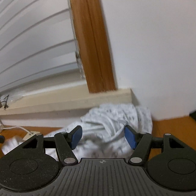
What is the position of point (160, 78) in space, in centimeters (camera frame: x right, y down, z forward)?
(16.1, -5.2, 25.6)

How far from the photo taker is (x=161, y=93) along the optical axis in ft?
0.89

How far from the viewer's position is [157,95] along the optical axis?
0.28 m

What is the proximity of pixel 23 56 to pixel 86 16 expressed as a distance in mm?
324

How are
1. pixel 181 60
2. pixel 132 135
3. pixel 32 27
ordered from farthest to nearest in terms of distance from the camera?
pixel 32 27, pixel 181 60, pixel 132 135

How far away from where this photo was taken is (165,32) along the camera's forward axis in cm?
20.8

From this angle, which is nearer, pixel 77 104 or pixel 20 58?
pixel 77 104

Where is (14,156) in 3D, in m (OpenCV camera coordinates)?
(-0.053, 0.036, 0.049)

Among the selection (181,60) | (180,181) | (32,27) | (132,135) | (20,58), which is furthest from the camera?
(20,58)

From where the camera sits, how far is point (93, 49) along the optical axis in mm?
247

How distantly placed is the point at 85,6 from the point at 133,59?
177 mm

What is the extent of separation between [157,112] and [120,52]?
0.648 feet

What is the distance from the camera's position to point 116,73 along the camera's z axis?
27.3 centimetres

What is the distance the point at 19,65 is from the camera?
387 millimetres

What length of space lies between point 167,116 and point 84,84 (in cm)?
29.1

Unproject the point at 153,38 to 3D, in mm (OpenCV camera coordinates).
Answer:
(133, -146, 221)

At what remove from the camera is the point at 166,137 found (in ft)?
0.25

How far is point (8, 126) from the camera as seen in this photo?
415mm

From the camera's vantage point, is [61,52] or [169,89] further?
[61,52]

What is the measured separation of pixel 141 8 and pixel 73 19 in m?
0.17

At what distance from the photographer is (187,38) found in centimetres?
19.6

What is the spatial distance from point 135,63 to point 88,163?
0.25 m

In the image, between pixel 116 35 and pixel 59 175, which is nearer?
pixel 59 175
